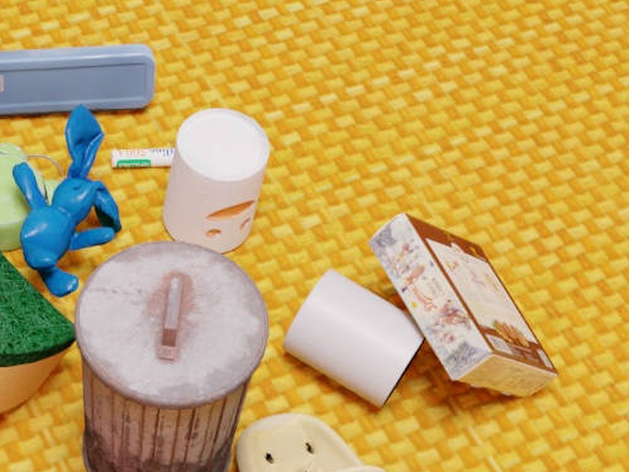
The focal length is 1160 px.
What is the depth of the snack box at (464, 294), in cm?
97.1
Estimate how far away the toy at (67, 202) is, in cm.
97.4
